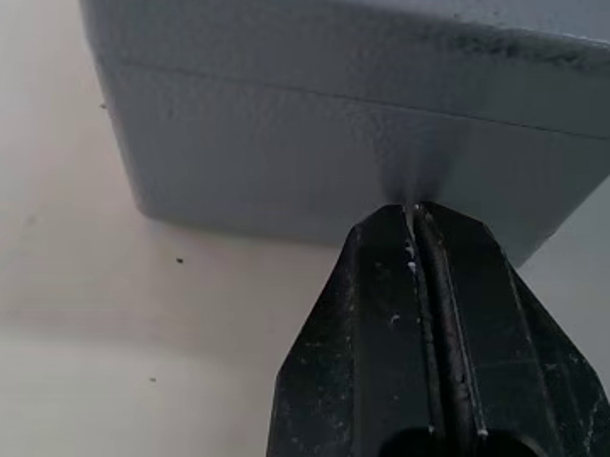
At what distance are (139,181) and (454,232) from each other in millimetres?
48

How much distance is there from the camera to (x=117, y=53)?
0.244ft

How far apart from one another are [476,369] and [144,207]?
6.9 centimetres

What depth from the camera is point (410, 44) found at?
0.231 ft

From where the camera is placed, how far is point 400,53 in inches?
2.82

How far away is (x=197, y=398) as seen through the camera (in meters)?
0.108

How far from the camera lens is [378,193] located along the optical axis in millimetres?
96

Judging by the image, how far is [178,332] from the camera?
0.367 feet

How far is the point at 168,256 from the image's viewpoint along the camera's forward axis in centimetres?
11.6

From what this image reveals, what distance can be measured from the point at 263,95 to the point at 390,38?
0.67 inches

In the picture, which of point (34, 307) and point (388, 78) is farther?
point (34, 307)

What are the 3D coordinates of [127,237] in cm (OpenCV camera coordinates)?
(-3.0, 0.1, 11.7)

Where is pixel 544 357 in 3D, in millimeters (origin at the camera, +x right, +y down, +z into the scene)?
(23, 12, 64)

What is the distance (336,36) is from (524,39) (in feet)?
0.066

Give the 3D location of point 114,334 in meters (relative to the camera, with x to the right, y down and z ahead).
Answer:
(-0.031, 0.017, 0.111)

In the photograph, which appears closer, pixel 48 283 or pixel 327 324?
pixel 327 324

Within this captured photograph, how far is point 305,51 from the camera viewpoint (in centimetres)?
7.3

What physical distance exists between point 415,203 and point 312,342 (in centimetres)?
3.6

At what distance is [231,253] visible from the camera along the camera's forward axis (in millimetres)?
115
